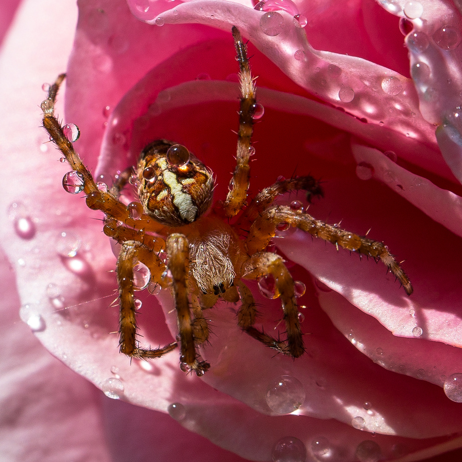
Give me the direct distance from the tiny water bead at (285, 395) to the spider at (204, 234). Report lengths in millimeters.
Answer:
12
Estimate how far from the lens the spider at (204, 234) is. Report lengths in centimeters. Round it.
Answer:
4
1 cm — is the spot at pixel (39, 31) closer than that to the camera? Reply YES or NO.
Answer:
NO
